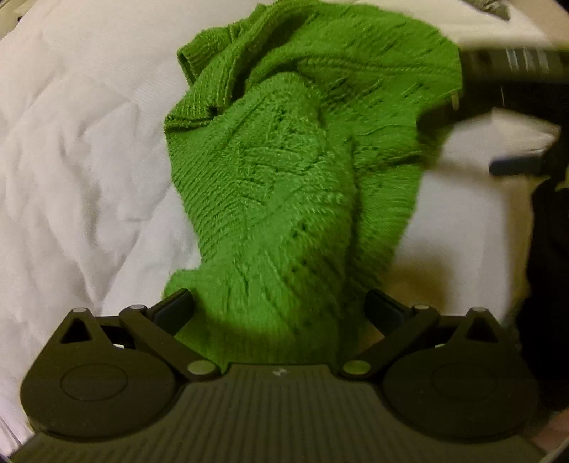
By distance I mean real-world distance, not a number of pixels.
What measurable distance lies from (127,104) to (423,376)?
0.934 ft

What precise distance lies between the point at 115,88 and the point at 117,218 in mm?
148

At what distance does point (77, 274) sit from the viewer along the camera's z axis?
164 mm

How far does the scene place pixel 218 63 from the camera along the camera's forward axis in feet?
0.58

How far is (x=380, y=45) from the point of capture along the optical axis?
0.572 feet

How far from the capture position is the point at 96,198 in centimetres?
17.9

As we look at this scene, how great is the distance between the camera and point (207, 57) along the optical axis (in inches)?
7.44

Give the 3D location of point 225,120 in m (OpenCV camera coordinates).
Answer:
(-0.041, -0.076, 0.174)

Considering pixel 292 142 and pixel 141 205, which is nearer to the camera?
pixel 292 142

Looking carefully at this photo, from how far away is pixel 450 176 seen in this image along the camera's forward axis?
0.683 feet

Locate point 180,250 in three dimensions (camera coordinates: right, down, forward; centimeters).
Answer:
(-7.3, 1.7, 17.7)

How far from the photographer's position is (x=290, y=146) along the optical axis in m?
0.15

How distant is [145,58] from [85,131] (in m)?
0.10

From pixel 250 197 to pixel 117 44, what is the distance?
288mm

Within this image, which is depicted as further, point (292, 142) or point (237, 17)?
point (237, 17)

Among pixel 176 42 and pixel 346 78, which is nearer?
pixel 346 78

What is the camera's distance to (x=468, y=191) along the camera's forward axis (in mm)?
206
